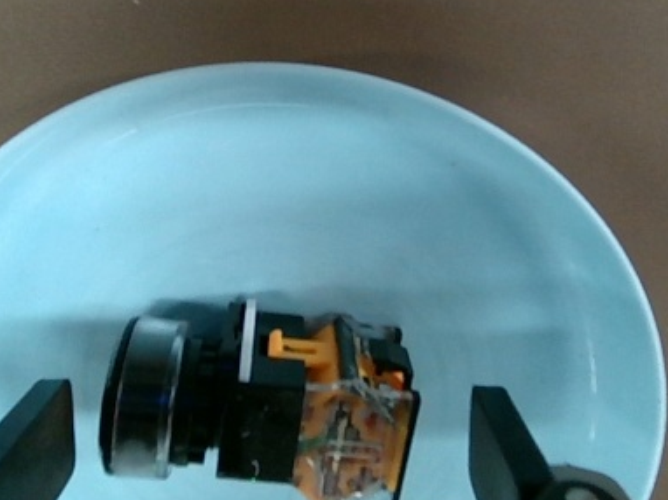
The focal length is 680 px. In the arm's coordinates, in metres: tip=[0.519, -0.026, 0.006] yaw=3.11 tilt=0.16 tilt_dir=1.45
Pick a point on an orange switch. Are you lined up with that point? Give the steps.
Orange switch: pixel (268, 413)
Spot straight below the gripper: (277, 401)
Offset right in the image ≈ -0.001 m
Offset up in the image ≈ 0.007 m
Image right, in the arm's axes = (cos(yaw), sin(yaw)) = (cos(3.11), sin(3.11)) = (-1.000, 0.032)
Image up, in the arm's axes = (-sin(yaw), cos(yaw)) = (-0.032, -1.000)
Move = offset right · image right + offset up · image up = -0.001 · (-1.000, 0.032) + 0.007 · (-0.032, -1.000) = (0.001, -0.007) m
New position = tip + move = (0.519, -0.026) + (0.001, -0.007) = (0.520, -0.033) m
Length of the move = √(0.001² + (-0.007)²) = 0.007 m
Lined up (within 0.02 m)? 0.007 < 0.02, so yes
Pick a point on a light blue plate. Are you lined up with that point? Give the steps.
Light blue plate: pixel (268, 189)
Spot straight below the gripper: (277, 401)
Offset right in the image ≈ -0.002 m
Offset up in the image ≈ 0.050 m
Image right, in the arm's axes = (cos(yaw), sin(yaw)) = (cos(3.11), sin(3.11)) = (-1.000, 0.032)
Image up, in the arm's axes = (-sin(yaw), cos(yaw)) = (-0.032, -1.000)
Move = offset right · image right + offset up · image up = -0.002 · (-1.000, 0.032) + 0.050 · (-0.032, -1.000) = (0.000, -0.050) m
New position = tip + move = (0.519, -0.026) + (0.000, -0.050) = (0.519, -0.076) m
Length of the move = √(0.000² + (-0.050)²) = 0.050 m
Lined up (within 0.02 m)? 0.050 ≥ 0.02, so no
